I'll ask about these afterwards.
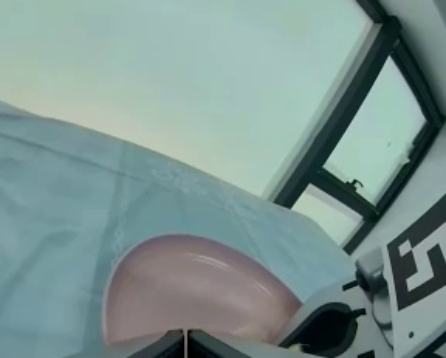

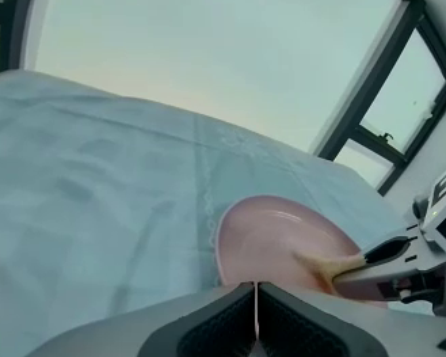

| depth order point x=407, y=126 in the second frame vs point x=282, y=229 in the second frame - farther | point x=407, y=126 in the second frame |
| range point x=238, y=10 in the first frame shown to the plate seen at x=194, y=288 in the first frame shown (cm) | 97 |
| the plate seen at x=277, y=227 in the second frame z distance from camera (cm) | 30 |
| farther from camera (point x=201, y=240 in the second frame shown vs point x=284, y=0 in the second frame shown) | point x=284, y=0 in the second frame shown |
